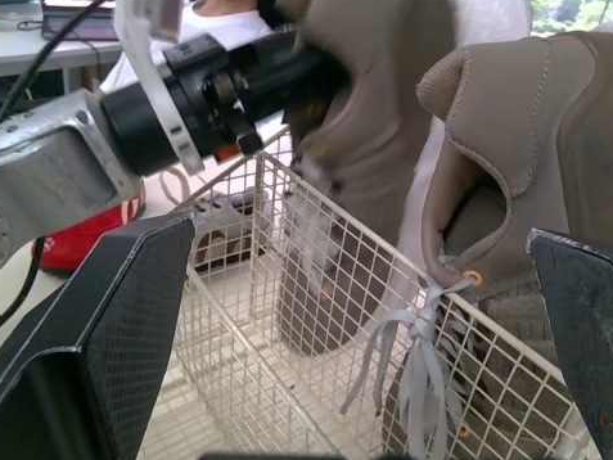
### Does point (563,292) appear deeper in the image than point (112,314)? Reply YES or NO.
YES

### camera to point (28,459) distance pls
0.058 meters

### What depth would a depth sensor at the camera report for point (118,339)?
0.068 meters

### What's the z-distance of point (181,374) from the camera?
0.400 meters

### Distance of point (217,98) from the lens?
0.240 meters

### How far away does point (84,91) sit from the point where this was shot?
0.248 meters

